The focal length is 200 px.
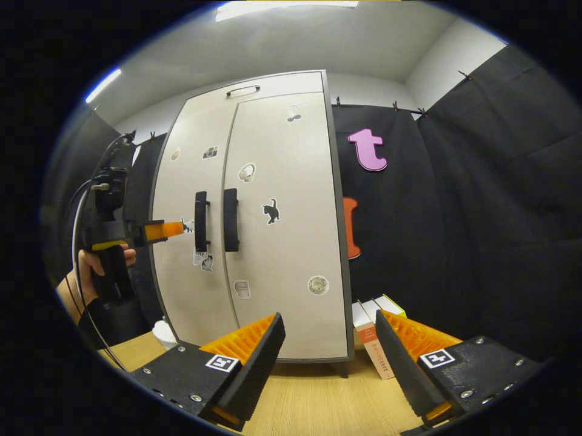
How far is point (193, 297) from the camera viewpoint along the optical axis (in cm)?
44.2

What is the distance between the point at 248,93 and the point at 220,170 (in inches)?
13.34

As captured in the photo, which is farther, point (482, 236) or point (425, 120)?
point (425, 120)

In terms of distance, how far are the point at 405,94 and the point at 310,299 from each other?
230.4 cm

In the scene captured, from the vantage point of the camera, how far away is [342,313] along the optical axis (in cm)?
37.3

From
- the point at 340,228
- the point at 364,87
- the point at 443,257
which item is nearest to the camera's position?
the point at 340,228

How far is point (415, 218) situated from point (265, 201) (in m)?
0.749

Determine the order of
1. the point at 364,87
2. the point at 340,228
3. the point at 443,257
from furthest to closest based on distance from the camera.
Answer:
the point at 364,87 > the point at 443,257 > the point at 340,228

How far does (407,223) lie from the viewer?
2.629 ft

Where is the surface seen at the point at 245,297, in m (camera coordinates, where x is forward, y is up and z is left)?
(0.416, -0.209, 0.115)

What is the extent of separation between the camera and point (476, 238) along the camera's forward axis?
549 mm

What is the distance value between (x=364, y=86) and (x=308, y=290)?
216.4 centimetres

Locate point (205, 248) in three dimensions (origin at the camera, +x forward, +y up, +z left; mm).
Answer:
(410, -76, 199)

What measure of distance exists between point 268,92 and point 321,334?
793 mm

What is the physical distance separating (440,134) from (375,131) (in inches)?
16.06

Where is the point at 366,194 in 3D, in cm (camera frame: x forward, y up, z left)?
(87.0, 13.3, -35.7)

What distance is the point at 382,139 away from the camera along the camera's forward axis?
90.1 centimetres

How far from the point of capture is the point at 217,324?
1.380ft

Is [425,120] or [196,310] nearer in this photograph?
[196,310]

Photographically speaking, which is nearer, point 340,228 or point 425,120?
point 340,228

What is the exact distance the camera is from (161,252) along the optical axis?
478 millimetres

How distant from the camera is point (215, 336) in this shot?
0.417 meters

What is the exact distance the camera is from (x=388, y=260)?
79.4cm
